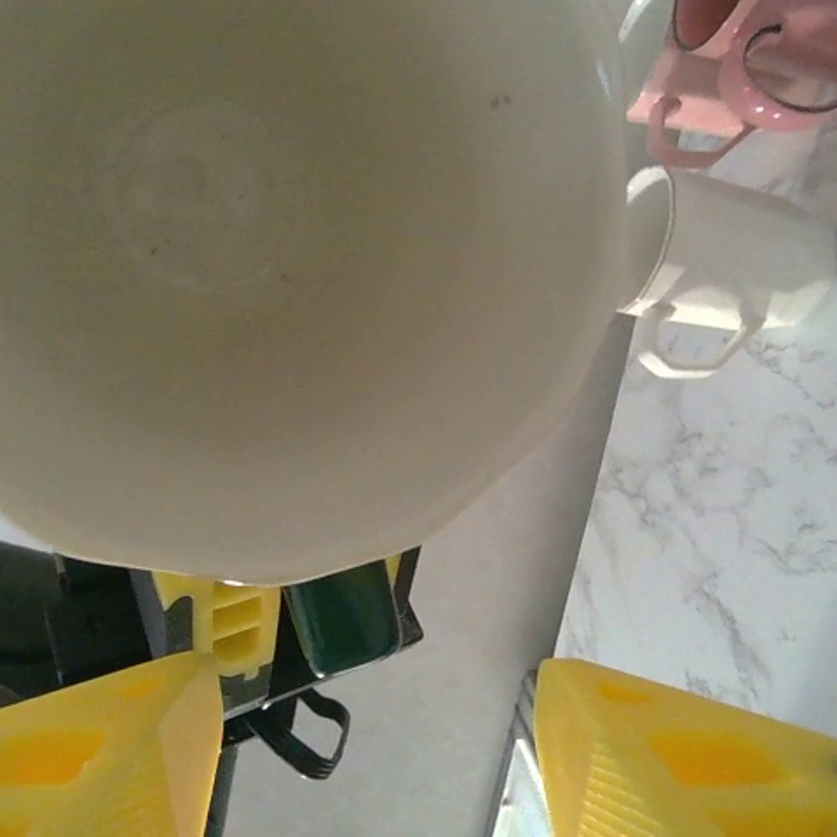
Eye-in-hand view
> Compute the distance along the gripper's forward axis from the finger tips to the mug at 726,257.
11.9 in
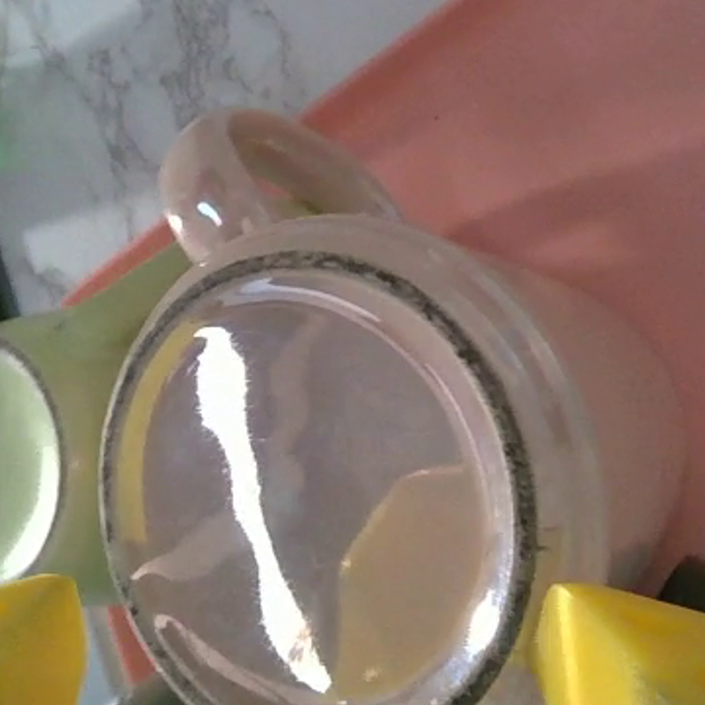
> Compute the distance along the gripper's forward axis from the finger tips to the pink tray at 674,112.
5.0 in
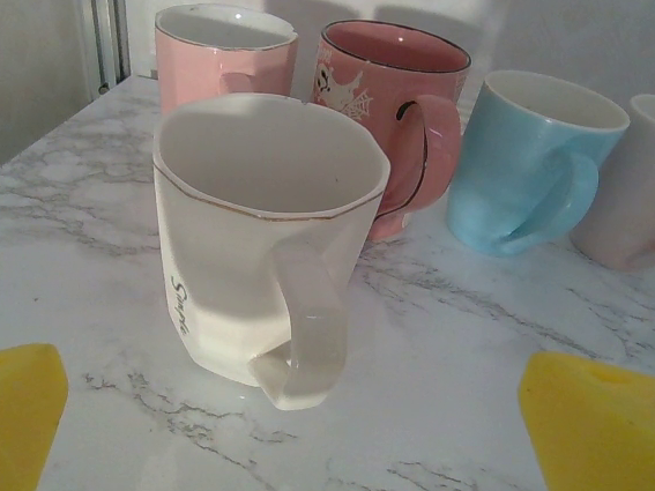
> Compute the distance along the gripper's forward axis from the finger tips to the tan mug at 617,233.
7.7 in
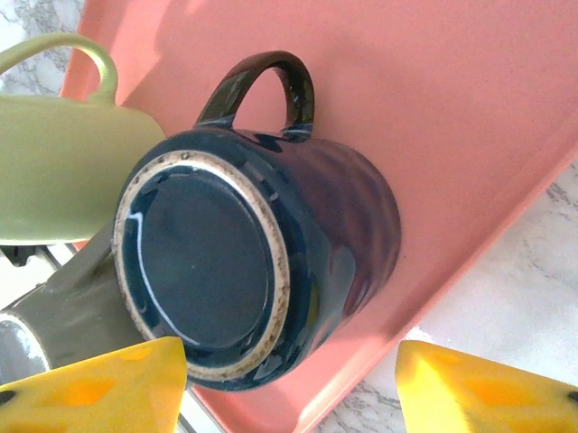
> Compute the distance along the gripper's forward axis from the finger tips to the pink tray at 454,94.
3.2 in
